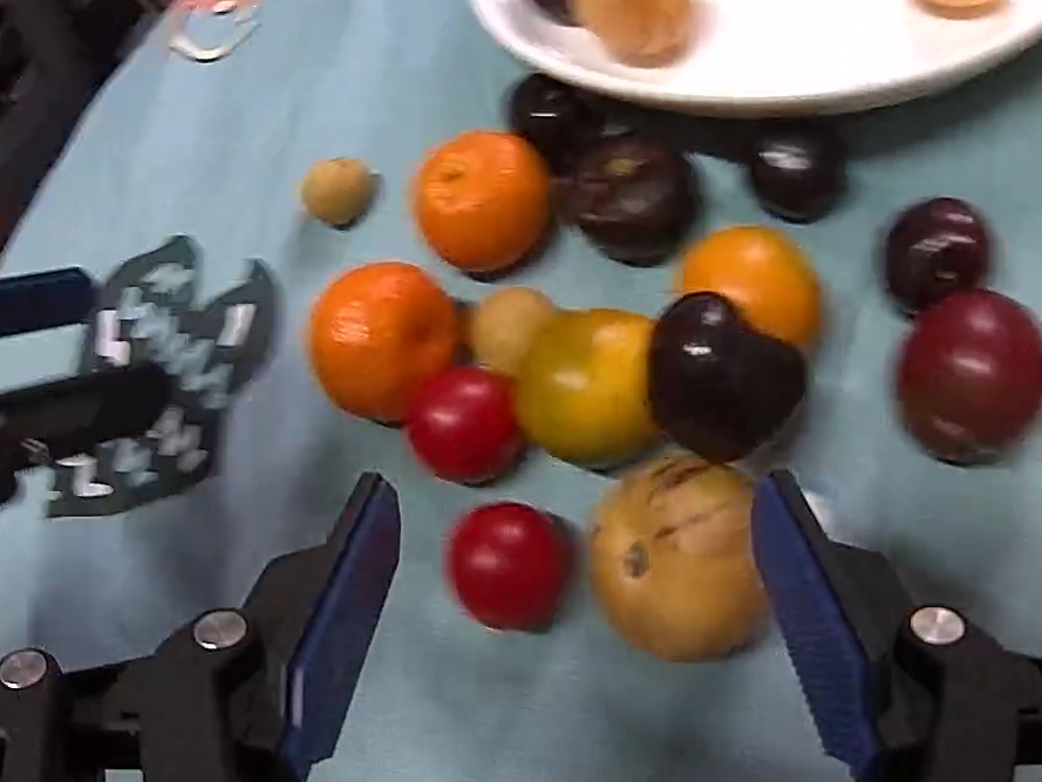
**Question:** If something struck the white plate at pixel x=808, y=11 on its right as seen in the photo, would the white plate at pixel x=808, y=11 move toward the edge or the middle of the frame?
A. the middle B. the edge
**Answer:** A

**Question:** If a printer prints this photo starting from its bottom edge, which of the small orange fruit at pixel x=385, y=328 or the tomato at pixel x=508, y=556 gets printed first?
A. the small orange fruit B. the tomato
**Answer:** B

**Question:** Is more or less of the white plate at pixel x=808, y=11 found on the photo's left half than on its right half?
A. less B. more
**Answer:** A

